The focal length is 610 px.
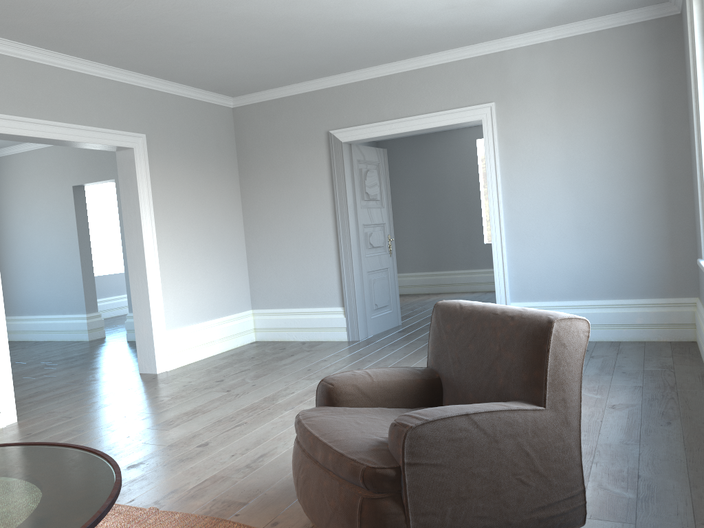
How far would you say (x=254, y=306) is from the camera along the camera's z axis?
696cm

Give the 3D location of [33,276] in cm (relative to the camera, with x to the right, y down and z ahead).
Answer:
(-449, 23, 859)

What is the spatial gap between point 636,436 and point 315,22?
3530mm

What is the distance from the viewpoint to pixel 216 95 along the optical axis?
654 cm

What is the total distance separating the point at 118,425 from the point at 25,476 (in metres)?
2.29

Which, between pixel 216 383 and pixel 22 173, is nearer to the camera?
pixel 216 383

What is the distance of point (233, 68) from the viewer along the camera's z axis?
5.63m

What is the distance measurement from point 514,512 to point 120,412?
3.23 meters

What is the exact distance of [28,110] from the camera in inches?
181

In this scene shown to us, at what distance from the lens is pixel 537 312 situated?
7.10 feet

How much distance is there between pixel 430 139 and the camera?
33.0 feet

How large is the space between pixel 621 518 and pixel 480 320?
88 cm

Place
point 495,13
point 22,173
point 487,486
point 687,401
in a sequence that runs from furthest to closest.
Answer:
point 22,173 → point 495,13 → point 687,401 → point 487,486

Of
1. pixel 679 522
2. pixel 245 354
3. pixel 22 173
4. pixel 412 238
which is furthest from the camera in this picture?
pixel 412 238

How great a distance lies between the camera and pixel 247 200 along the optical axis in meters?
6.88

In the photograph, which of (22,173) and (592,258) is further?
(22,173)

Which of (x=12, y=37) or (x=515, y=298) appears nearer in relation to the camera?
(x=12, y=37)

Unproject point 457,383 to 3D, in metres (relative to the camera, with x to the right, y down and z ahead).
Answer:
(0.43, 0.50, 2.46)

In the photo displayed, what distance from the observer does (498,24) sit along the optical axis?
5.03m

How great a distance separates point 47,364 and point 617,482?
6.00m

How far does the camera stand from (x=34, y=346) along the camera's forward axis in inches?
317

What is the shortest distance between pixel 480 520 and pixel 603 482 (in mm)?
911

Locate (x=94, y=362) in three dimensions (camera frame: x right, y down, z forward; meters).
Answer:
(-2.73, 1.09, 6.47)
